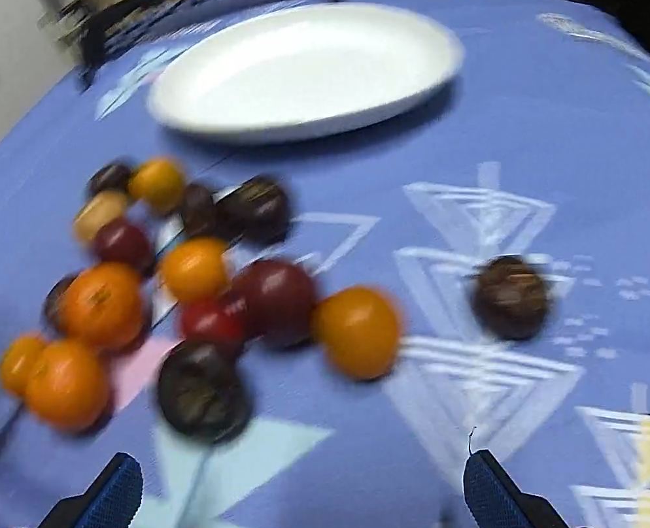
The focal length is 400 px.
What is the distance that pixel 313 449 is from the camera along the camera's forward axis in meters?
0.149

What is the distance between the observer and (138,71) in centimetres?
44.2

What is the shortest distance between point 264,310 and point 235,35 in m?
0.350

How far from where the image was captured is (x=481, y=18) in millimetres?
400

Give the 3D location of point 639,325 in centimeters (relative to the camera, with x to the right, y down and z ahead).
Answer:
(16.3, 2.2, 16.0)

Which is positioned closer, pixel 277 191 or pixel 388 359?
pixel 388 359

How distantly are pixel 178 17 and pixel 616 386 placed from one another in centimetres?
67.0

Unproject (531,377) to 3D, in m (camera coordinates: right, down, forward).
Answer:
(0.092, 0.046, 0.155)

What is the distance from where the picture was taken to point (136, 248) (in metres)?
0.209

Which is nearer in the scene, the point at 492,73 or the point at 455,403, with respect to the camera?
the point at 455,403

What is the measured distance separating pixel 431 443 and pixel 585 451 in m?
0.071

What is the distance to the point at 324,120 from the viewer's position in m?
0.227

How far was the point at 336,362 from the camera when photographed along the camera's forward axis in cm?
15.1

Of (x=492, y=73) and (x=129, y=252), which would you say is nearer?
(x=129, y=252)

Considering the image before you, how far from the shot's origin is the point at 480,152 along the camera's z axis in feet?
0.811

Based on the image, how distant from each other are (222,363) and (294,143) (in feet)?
0.585

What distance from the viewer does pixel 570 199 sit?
215mm

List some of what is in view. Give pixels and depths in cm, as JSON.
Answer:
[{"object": "plate", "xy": [303, 68], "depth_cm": 34.0}]
